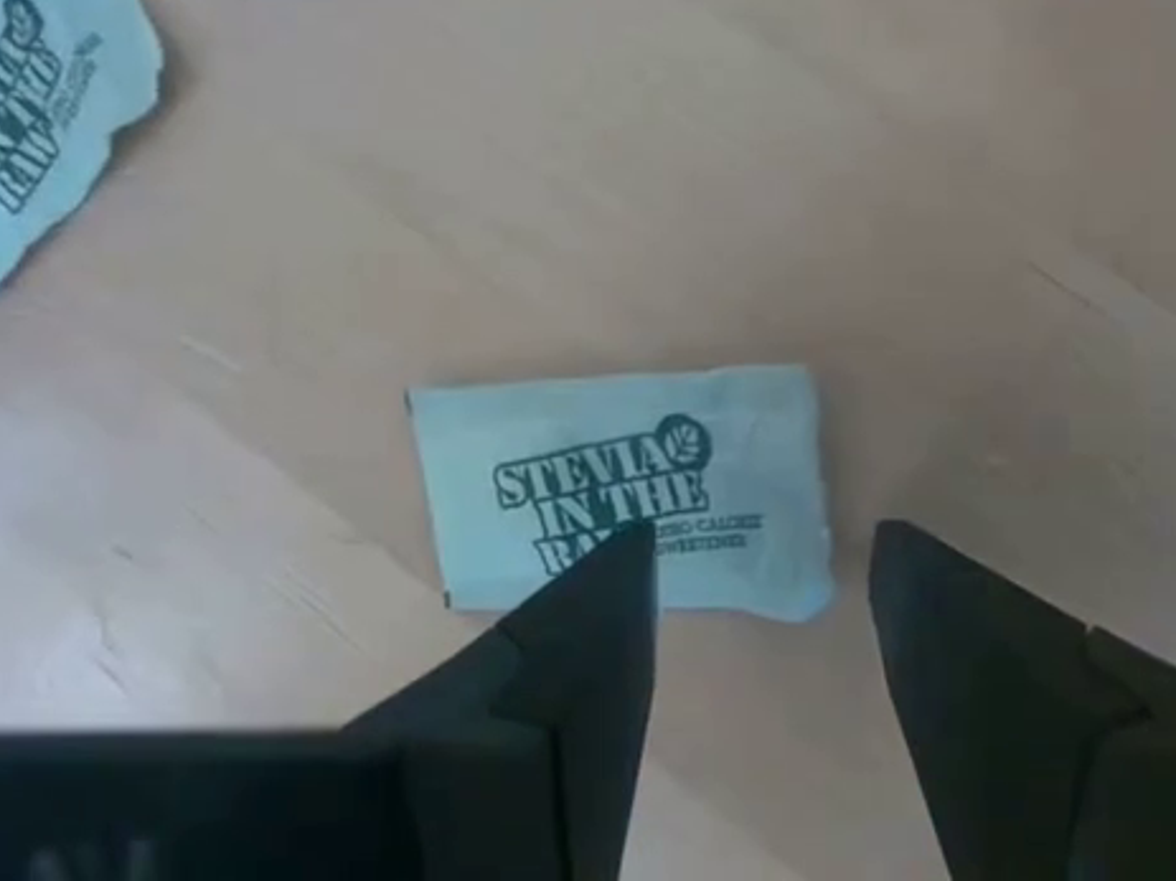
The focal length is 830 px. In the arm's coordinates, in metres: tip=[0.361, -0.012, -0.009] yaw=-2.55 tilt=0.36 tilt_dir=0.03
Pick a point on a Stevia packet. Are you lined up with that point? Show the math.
Stevia packet: pixel (623, 491)
Where the gripper would land: (784, 566)
Error right in the image ≈ -0.023 m
Error up in the image ≈ 0.009 m
Image right, in the arm's axes = (cos(yaw), sin(yaw)) = (cos(-2.55), sin(-2.55)) = (-0.830, -0.558)
Image up, in the arm's axes = (-sin(yaw), cos(yaw)) = (0.558, -0.830)
Move = error right × image right + error up × image up = -0.023 × (-0.830, -0.558) + 0.009 × (0.558, -0.830) = (0.024, 0.005) m
Target = tip + move = (0.361, -0.012) + (0.024, 0.005) = (0.385, -0.007) m
Length of the move = √(0.024² + 0.005²) = 0.025 m
Lined up (within 0.02 m)? 0.025 ≥ 0.02, so no
